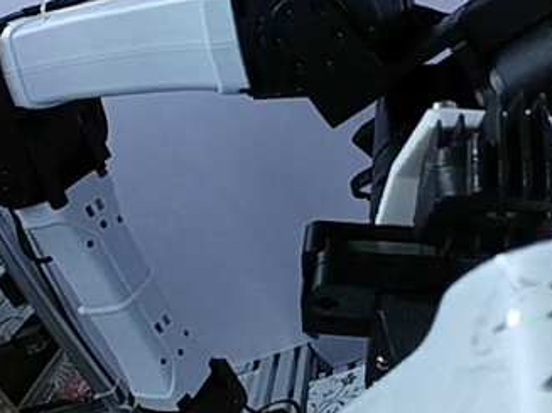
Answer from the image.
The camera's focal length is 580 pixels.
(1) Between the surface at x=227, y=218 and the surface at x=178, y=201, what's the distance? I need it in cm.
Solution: Approximately 6 cm.
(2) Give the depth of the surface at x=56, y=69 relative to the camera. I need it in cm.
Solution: The depth is 31 cm.
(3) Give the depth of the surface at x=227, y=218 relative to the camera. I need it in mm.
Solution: Approximately 666 mm.
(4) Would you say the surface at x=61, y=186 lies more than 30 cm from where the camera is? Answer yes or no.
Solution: Yes.
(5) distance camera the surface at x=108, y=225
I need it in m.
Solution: Roughly 0.41 m.
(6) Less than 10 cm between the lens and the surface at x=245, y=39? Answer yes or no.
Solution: No.
